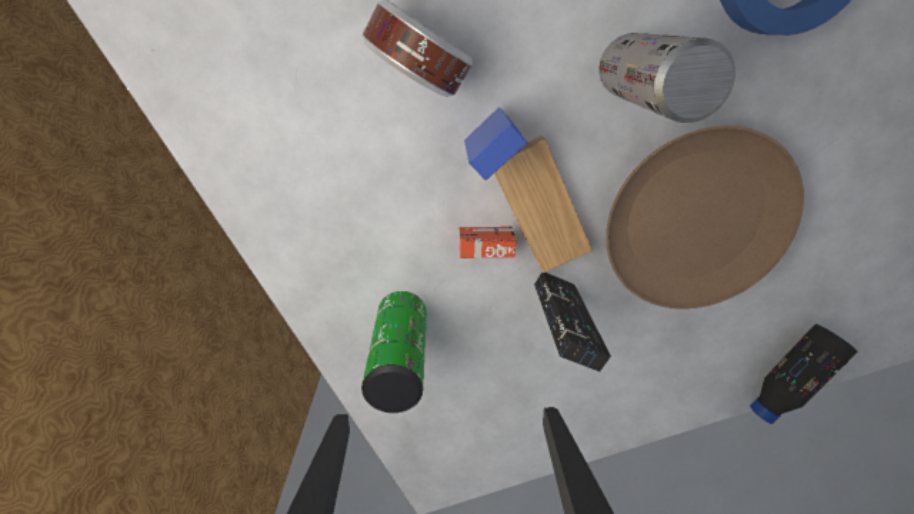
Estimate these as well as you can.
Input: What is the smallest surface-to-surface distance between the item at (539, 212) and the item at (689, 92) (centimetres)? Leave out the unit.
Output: 6.8
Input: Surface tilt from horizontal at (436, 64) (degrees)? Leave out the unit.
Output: 23
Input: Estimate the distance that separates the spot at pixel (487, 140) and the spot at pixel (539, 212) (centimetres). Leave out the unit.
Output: 11.3
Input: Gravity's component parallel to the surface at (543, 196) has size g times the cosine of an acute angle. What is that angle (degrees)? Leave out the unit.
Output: 90
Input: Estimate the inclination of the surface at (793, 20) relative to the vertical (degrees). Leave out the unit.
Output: 90
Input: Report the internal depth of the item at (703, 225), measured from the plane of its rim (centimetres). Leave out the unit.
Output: 1.7
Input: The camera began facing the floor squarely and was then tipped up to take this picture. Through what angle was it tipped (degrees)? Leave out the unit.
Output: 26
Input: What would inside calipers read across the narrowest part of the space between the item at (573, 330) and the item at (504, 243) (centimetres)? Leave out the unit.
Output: 4.7
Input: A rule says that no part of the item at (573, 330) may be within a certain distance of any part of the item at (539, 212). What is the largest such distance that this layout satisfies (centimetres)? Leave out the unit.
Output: 0.6
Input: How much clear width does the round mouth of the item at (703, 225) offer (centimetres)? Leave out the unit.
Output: 18.7
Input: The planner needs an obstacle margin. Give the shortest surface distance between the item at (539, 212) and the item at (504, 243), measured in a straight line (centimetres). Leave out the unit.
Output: 0.8
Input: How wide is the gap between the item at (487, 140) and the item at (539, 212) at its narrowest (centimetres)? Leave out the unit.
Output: 1.2
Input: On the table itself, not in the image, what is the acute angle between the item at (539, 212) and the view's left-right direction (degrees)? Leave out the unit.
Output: 63
